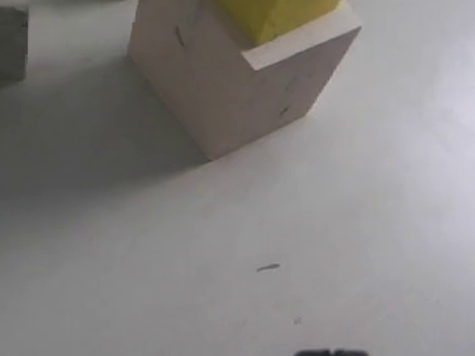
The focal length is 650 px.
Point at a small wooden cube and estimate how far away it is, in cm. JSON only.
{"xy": [232, 90], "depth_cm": 31.8}
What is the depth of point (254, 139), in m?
0.380
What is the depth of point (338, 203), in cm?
38.7
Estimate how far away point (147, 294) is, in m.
0.313
